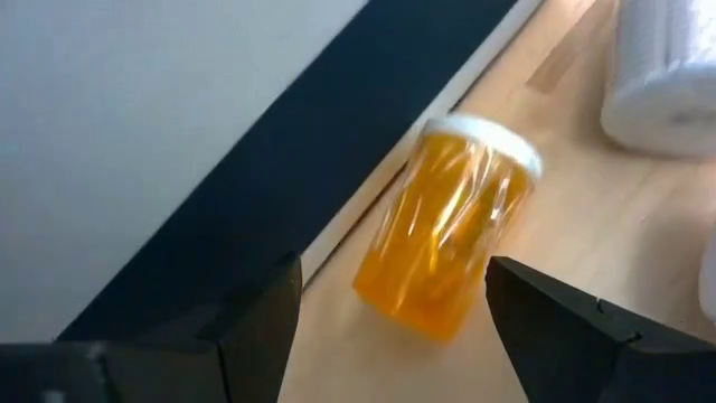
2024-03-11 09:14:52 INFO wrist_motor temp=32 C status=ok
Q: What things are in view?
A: Orange bottle with white lid, whitish cylindrical object, tabletop, black gripper jaws
Q: Give the depth of pixel x=582, y=338 relative to the camera.
A: 6.6 cm.
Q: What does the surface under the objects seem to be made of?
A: Light wood
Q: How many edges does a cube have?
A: Twelve
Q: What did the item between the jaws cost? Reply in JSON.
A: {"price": null, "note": "can't tell from the photo"}
Q: Verify: the orange pill bottle at x=449, y=228 has smaller depth from the camera than pixel x=262, y=289. Return a boolean.
A: False
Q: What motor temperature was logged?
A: The logged wrist motor temperature was 32 C.
